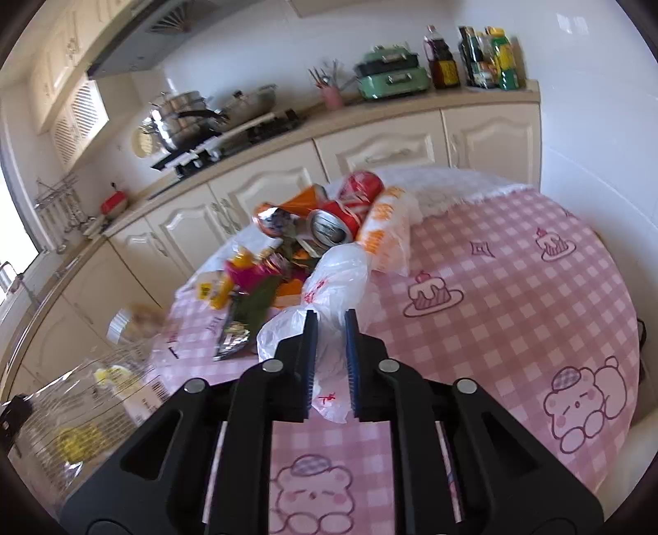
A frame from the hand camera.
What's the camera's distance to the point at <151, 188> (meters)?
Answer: 1.391 m
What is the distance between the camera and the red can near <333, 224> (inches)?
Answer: 10.5 in
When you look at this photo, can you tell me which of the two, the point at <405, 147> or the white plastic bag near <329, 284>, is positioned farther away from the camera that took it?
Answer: the point at <405, 147>
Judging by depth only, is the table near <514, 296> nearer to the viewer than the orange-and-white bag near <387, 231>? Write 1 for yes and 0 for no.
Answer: 1
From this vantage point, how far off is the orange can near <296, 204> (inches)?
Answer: 12.7 in
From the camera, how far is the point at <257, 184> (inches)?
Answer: 32.0 in
